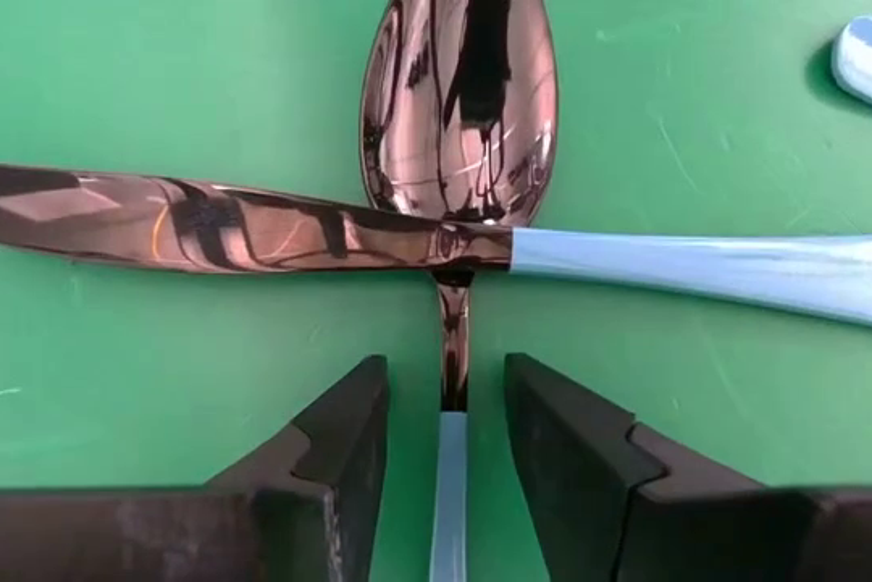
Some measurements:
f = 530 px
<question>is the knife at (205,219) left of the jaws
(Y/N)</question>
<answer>Y</answer>
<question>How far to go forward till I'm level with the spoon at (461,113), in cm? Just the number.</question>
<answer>0.6</answer>
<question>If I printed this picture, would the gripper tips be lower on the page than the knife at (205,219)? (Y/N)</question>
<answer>Y</answer>
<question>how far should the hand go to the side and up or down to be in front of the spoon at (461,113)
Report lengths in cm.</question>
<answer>right 0.1 / up 5.4</answer>
